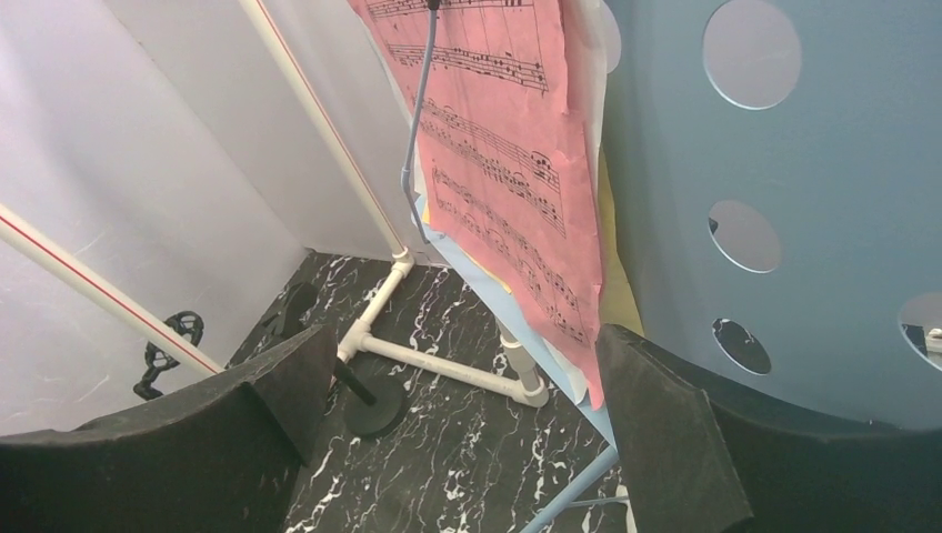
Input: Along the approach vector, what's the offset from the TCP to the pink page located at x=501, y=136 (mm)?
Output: 94 mm
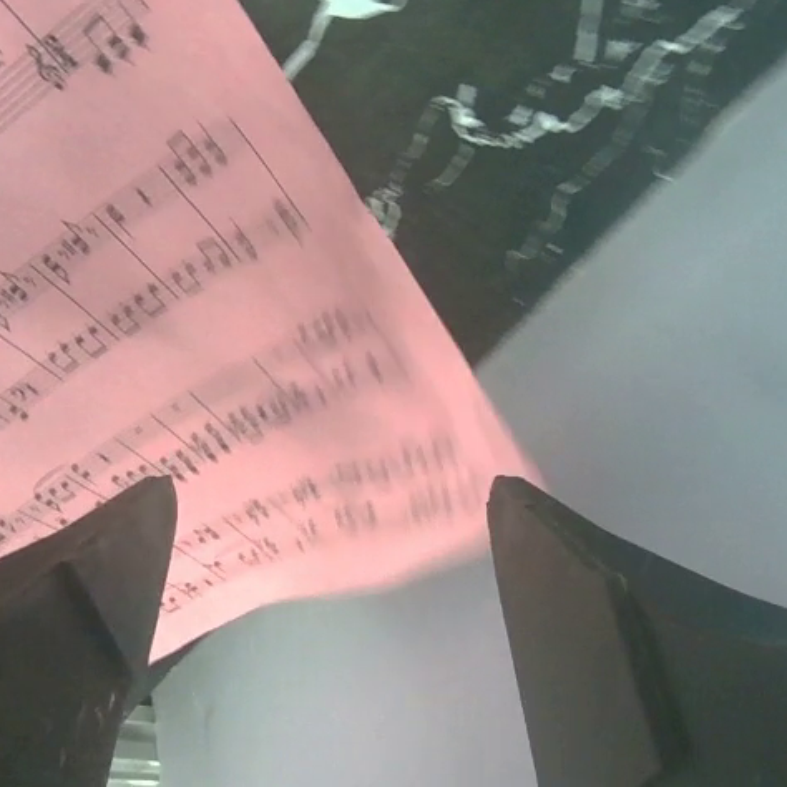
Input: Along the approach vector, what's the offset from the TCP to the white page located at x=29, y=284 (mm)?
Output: 50 mm
